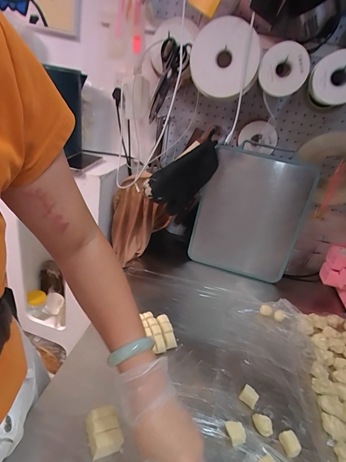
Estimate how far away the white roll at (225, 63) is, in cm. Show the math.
Edge pixels: (225, 15), (225, 100)
True size ≈ 19.7 cm
Apparent size = 100 − 15 = 85 px
Focal length ≈ 290 px
Depth = focal length × true size ÷ apparent size = 290 × 19.7 ÷ 85 = 67.2 cm
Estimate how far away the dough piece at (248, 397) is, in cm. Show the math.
Edge pixels: (241, 390), (256, 402)
True size ≈ 3.4 cm
Apparent size = √((256 − 241)² + (402 − 390)²) = 19 px
Depth = focal length × true size ÷ apparent size = 290 × 3.4 ÷ 19 = 51.9 cm
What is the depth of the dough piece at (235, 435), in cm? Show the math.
Edge pixels: (230, 420), (240, 445)
True size ≈ 4.1 cm
Apparent size = √((240 − 230)² + (445 − 420)²) = 27 px
Depth = focal length × true size ÷ apparent size = 290 × 4.1 ÷ 27 = 44.0 cm
